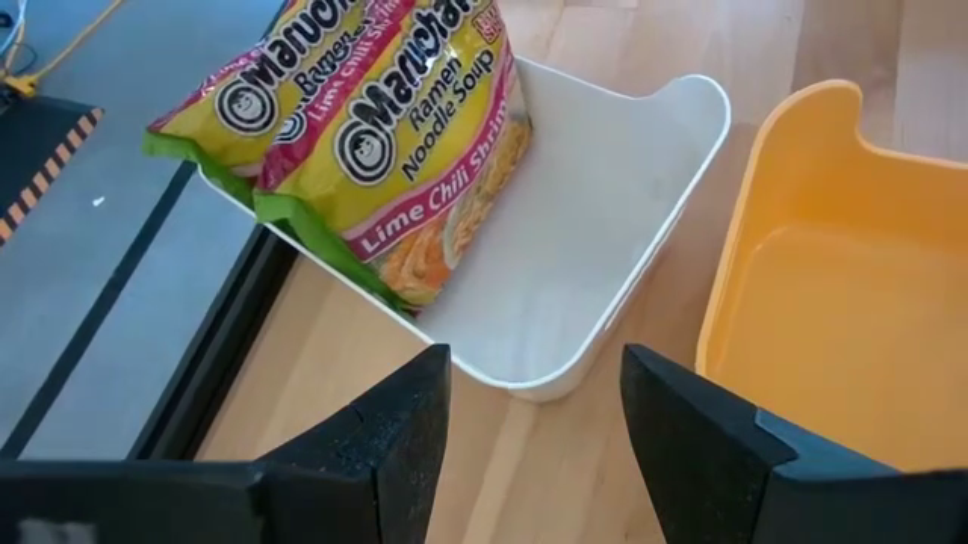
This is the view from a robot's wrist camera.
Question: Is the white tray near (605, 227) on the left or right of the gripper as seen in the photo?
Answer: Right

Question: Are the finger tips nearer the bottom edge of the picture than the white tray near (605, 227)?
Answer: Yes

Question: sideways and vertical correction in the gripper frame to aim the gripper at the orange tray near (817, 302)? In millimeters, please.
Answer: 132 mm to the right / 27 mm down

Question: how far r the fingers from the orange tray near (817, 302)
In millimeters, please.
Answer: 166 mm

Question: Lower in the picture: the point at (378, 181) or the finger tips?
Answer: The finger tips

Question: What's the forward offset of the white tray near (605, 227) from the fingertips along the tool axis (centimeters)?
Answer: 14.3 cm

